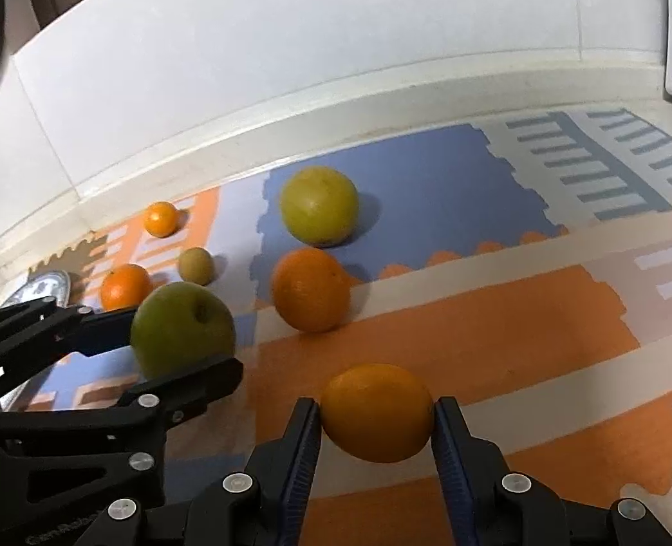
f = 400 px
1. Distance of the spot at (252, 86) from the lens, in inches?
13.6 in
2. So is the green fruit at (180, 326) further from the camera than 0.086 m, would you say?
Yes
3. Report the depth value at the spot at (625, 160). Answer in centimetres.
24.3 cm
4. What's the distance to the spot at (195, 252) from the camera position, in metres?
0.251 m
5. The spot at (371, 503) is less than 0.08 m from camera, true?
No
